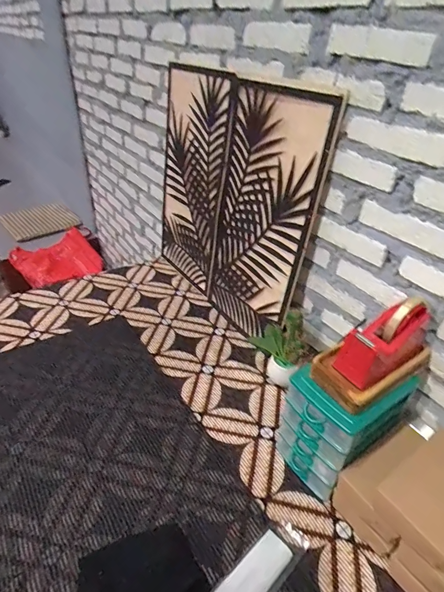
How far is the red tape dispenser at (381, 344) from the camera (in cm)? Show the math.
Edges: (339, 374), (428, 309)
True size ≈ 17.2 cm
Size in pixels = √((428 - 339)² + (374 - 309)²) = 110 px
Focal length ≈ 360 px
Distance = focal length × true size / size in pixels = 360 × 17.2 / 110 = 56.3 cm
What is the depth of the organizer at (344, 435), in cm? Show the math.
Edges: (418, 374), (313, 494)
True size ≈ 28.9 cm
Size in pixels = √((418 - 313)² + (494 - 374)²) = 159 px
Distance = focal length × true size / size in pixels = 360 × 28.9 / 159 = 65.4 cm
